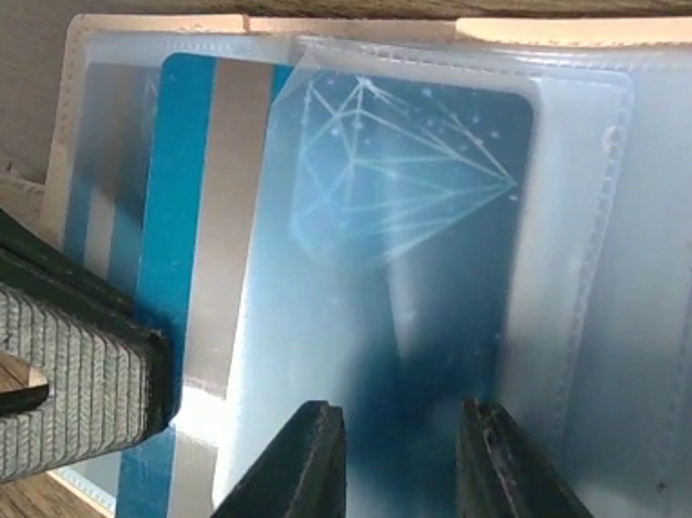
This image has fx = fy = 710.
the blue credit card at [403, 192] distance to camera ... 0.095 metres.
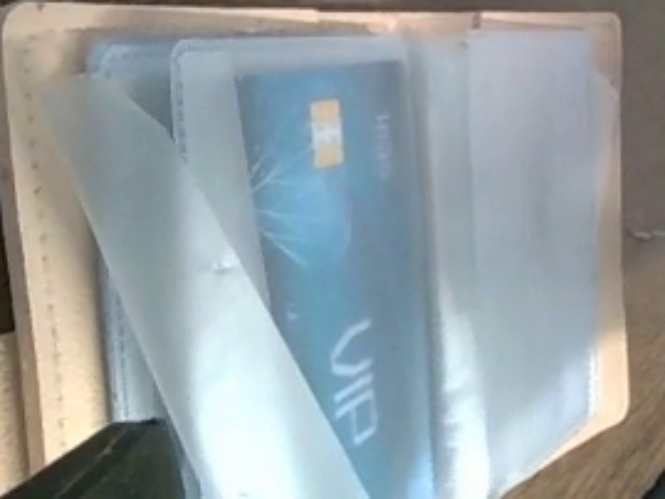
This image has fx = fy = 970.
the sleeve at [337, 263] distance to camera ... 0.165 metres.
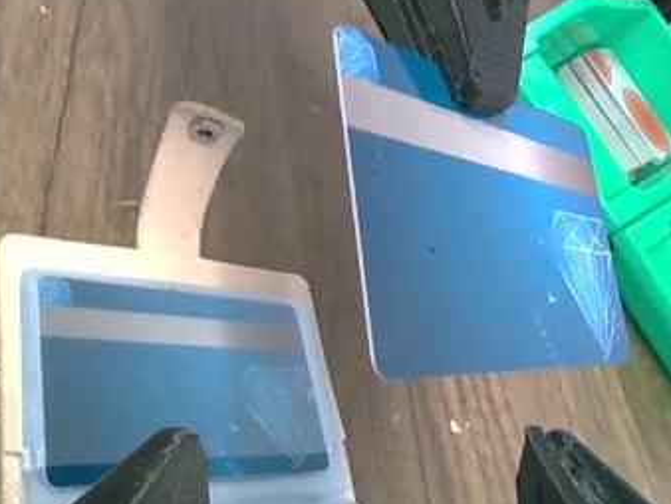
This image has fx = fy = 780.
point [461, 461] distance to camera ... 0.284 metres.
